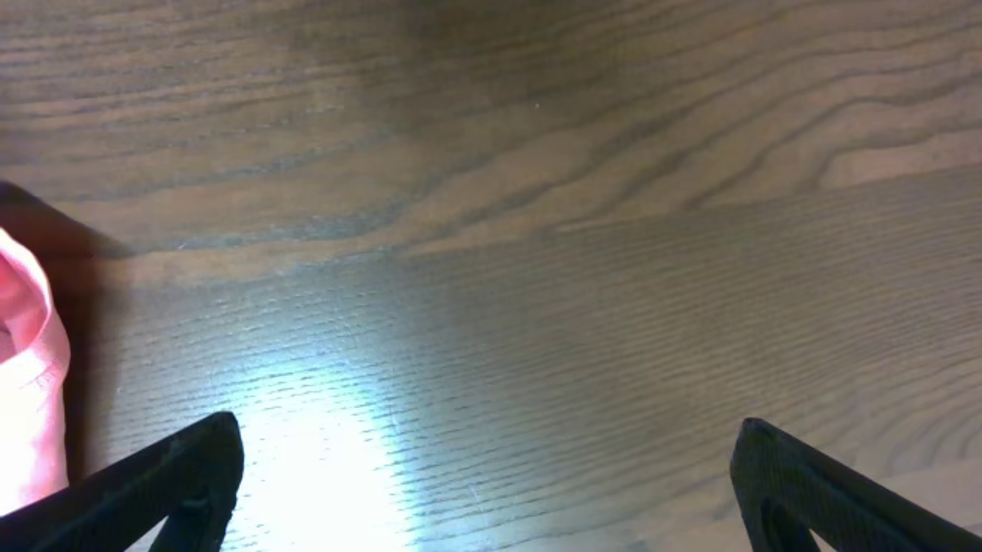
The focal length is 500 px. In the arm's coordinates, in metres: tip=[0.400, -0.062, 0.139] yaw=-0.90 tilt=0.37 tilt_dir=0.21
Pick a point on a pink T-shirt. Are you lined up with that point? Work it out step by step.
Pink T-shirt: at (32, 330)
Spot straight below the gripper: (435, 315)
Error right in the image ~ -0.165 m
Error up in the image ~ 0.000 m
Image right, in the arm's axes = (cos(yaw), sin(yaw)) = (cos(-0.90), sin(-0.90)) = (0.622, -0.783)
Image up, in the arm's axes = (-sin(yaw), cos(yaw)) = (0.783, 0.622)
Move = error right * image right + error up * image up = -0.165 * (0.622, -0.783) + 0.000 * (0.783, 0.622) = (-0.103, 0.129) m
Target = tip + move = (0.400, -0.062) + (-0.103, 0.129) = (0.297, 0.067) m
Length of the move = sqrt((-0.103)**2 + 0.129**2) = 0.165 m
Lined up (within 0.02 m)? 0.165 >= 0.02, so no
